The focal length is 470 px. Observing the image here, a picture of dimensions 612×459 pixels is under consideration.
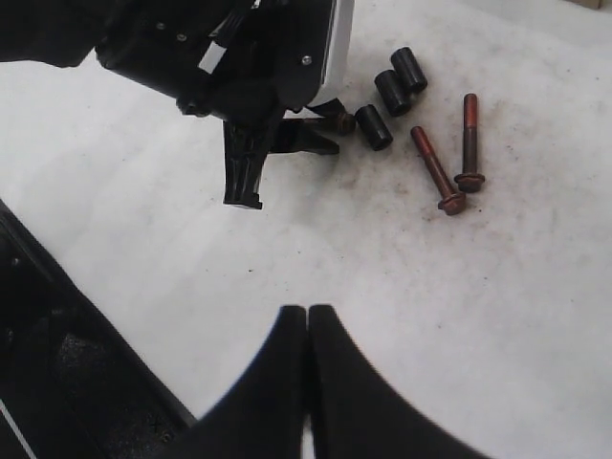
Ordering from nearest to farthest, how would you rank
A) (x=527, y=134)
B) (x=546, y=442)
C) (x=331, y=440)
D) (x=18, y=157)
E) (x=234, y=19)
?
1. (x=331, y=440)
2. (x=234, y=19)
3. (x=546, y=442)
4. (x=527, y=134)
5. (x=18, y=157)

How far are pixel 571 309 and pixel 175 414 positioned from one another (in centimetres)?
31.0

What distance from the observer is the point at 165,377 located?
1.333 ft

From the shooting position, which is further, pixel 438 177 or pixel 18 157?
pixel 18 157

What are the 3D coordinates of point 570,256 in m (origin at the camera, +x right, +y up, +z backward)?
(0.170, -0.032, -0.304)

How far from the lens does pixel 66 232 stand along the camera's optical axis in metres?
0.491

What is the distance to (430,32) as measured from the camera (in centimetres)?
37.5

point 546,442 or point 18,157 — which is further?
point 18,157

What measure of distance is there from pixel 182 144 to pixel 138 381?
0.709 feet

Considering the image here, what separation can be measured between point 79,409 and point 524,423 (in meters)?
0.365

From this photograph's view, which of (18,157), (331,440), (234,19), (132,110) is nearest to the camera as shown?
(331,440)

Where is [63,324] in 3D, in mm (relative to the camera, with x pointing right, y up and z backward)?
(-232, -113, -452)

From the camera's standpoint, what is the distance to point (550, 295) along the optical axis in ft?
0.998

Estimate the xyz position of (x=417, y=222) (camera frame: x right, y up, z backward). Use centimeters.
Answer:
(8.2, -1.1, -34.8)

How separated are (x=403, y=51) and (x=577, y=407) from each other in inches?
10.60

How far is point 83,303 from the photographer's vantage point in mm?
455

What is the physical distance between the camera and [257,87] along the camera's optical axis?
0.286m

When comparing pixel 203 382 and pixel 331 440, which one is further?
pixel 203 382

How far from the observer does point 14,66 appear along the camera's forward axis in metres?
0.587

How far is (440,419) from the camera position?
315 mm

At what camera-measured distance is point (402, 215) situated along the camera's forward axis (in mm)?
354

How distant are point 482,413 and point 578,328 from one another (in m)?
0.081

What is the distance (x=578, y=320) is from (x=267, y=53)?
253 millimetres
